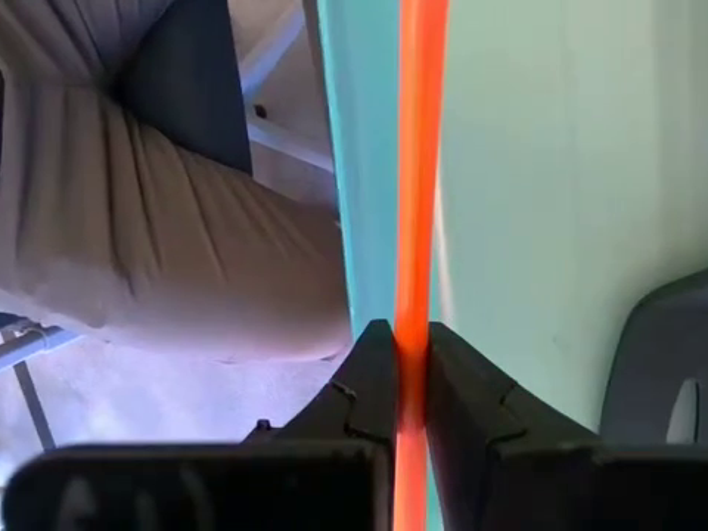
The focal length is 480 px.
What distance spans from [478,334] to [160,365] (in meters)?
1.21

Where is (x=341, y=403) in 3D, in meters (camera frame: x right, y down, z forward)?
(-0.002, 0.020, 0.069)

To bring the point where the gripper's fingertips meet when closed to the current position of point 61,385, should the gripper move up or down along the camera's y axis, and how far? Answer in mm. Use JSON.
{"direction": "down", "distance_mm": 332}

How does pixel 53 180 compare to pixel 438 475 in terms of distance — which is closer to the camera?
pixel 438 475

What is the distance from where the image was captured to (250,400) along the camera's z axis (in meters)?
1.14

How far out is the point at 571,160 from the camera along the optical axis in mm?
139

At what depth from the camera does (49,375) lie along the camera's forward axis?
141.2cm

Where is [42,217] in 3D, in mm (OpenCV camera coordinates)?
(-257, -40, 399)

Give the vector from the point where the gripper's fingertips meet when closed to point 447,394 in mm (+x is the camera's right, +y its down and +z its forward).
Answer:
(2, 3, -31)

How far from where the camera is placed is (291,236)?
46.2cm

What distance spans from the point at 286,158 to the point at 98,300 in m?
0.60

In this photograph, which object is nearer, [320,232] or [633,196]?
[633,196]

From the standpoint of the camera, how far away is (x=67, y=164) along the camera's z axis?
0.41 metres

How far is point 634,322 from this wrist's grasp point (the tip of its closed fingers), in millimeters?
75

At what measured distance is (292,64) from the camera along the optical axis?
903mm

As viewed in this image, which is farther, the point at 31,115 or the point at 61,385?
the point at 61,385

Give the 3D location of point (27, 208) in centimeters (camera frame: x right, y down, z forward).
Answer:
(-26.8, -4.7, 39.6)

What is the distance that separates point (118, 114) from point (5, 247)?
15.1 centimetres

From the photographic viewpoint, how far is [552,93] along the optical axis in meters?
0.14

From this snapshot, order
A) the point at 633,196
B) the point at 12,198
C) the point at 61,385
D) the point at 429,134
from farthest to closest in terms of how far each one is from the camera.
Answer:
the point at 61,385, the point at 12,198, the point at 633,196, the point at 429,134

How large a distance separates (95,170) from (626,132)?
0.41m

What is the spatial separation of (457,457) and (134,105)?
1.654 feet

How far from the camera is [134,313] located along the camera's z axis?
1.404 ft

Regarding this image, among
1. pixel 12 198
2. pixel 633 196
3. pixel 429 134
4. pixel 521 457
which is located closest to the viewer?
pixel 521 457

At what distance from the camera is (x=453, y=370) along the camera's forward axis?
0.262ft

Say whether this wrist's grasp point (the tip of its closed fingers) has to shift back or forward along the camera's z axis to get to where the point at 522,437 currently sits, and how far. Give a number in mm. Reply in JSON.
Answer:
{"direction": "back", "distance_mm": 49}

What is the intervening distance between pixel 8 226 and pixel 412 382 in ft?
1.39
